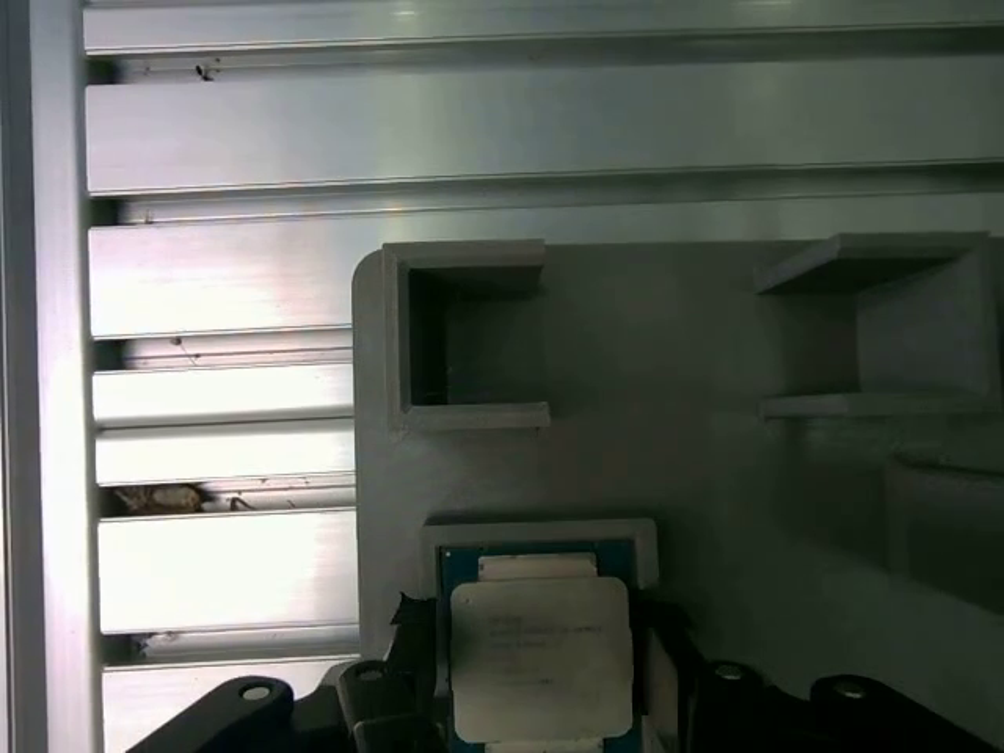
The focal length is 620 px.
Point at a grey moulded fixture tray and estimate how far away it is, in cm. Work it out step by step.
Position in the image: (915, 289)
Opposite edges: (875, 235), (881, 415)
Size in pixels = √((881 - 875)² + (415 - 235)²) = 180 px
True size ≈ 3.8 cm
Depth = focal length · true size / size in pixels = 620 · 3.8 / 180 = 13.1 cm
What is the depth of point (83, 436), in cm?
16.8
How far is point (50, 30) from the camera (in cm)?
17.1
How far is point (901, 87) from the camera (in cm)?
17.4
